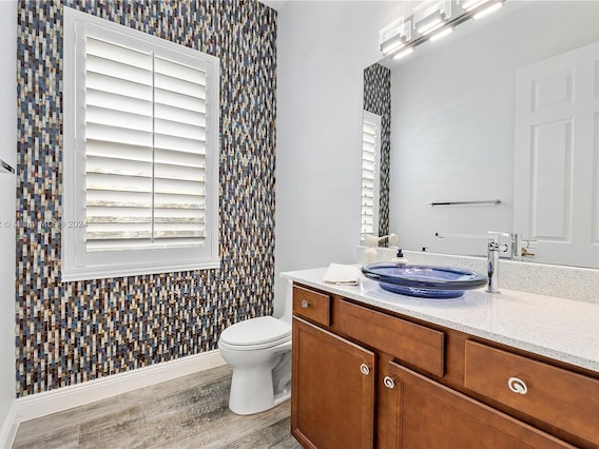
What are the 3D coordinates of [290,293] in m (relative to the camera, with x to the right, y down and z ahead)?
(-0.07, 0.50, 2.21)

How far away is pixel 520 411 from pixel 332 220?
154 centimetres

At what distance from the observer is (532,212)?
4.14 ft

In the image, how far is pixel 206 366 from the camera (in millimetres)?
2405

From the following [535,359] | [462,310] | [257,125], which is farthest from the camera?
[257,125]

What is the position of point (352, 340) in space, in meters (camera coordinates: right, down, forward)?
(0.22, 0.48, 1.27)

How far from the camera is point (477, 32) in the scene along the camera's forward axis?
1.46 metres

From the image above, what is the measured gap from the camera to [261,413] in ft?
6.20

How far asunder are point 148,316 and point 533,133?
8.00 ft

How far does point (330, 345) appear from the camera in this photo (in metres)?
1.36

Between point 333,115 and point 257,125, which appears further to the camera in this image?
point 257,125

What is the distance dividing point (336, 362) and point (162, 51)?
2338 mm

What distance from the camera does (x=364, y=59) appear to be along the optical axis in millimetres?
1961

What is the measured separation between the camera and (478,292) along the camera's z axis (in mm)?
1277

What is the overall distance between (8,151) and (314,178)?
1.83 m

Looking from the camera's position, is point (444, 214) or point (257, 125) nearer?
point (444, 214)

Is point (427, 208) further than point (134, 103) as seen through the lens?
No

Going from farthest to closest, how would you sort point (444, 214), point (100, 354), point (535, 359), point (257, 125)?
point (257, 125), point (100, 354), point (444, 214), point (535, 359)

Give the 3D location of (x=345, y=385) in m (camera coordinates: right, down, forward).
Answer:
(0.19, 0.67, 1.28)

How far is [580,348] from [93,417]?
2332 millimetres

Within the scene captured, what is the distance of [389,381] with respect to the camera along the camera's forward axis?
3.63 feet

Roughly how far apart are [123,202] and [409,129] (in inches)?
73.8

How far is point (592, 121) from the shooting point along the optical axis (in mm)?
1117
